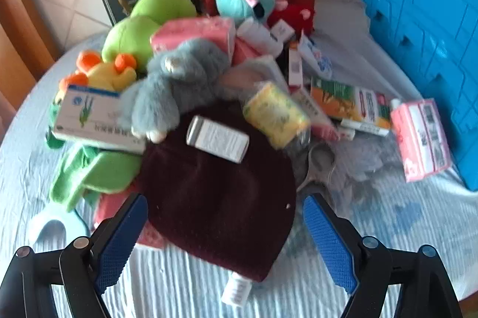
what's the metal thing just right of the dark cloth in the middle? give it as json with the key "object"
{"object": "scissors"}
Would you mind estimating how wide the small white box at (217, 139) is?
33mm.
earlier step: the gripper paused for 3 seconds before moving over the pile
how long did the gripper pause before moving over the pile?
it paused for 3 seconds.
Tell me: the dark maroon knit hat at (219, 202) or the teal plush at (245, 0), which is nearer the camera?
The dark maroon knit hat.
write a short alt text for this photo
a robot gripper reaches over a cluttered pile of soft toys, small boxes and a dark maroon cloth.
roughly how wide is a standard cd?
a standard cd is about 12 centimetres across.
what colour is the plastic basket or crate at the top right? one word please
blue
